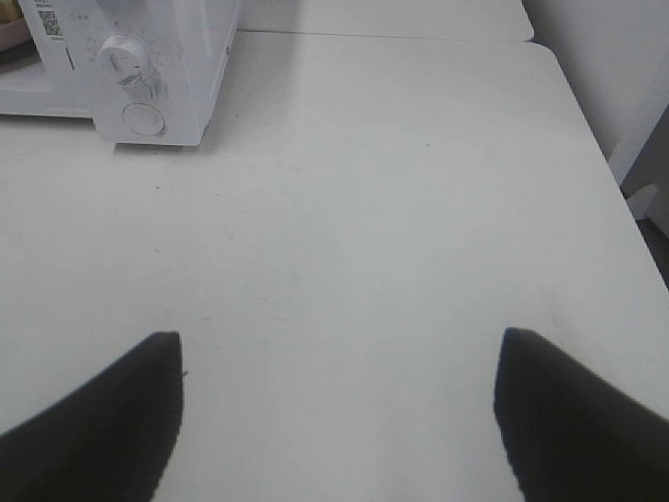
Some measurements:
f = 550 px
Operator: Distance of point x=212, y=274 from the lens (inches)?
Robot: 16.9 in
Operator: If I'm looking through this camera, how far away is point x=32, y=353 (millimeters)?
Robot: 385 mm
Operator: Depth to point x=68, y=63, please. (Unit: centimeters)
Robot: 45.3 cm
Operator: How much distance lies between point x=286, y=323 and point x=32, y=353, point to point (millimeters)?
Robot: 173 mm
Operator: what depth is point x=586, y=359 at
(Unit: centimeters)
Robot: 38.7 cm
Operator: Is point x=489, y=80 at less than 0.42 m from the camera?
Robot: no
